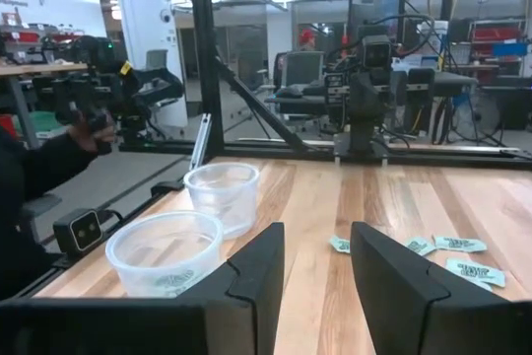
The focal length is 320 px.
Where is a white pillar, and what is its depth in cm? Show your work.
Pixel: (281, 29)
Opposite edges: (267, 41), (293, 41)
Apparent span = 293 - 267 = 26 px
Physical span ≈ 31.4 cm
Distance from the camera = focal length * physical span / apparent span = 320 * 31.4 / 26 = 386.5 cm
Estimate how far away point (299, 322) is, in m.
0.313
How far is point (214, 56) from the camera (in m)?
0.721
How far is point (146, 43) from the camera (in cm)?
360.2
